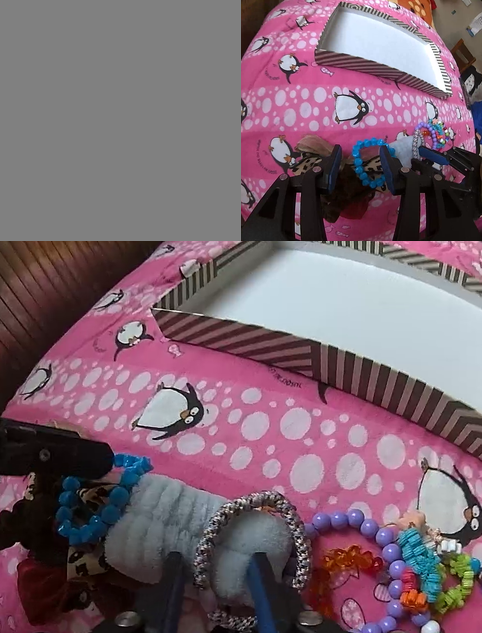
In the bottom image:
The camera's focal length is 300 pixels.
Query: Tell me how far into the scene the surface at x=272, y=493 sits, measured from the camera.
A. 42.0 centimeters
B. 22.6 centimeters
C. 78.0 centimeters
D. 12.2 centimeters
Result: D
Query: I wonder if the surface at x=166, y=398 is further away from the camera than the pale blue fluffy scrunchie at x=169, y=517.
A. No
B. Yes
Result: B
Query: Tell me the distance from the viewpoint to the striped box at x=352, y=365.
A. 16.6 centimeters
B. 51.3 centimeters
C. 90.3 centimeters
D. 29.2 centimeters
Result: A
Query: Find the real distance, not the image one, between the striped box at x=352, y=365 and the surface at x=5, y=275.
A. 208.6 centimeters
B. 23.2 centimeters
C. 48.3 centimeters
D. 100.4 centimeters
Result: C
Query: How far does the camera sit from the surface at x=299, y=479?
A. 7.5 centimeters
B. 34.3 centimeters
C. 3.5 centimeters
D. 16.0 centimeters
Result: D
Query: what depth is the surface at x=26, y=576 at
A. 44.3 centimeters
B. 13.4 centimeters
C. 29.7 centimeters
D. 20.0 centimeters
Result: B
